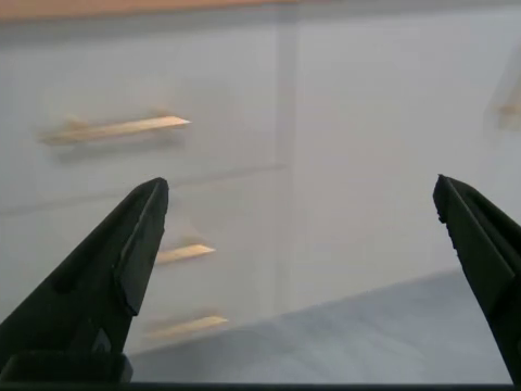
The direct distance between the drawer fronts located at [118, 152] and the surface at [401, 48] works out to 36.0 cm.
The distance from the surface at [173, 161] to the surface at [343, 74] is 23.6 cm.
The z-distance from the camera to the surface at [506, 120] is 55.2 cm.
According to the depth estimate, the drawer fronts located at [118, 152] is 41.9 cm from the camera.
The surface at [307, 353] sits 87.9 cm from the camera.
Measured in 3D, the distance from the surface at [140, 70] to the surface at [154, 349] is 56.7 cm.
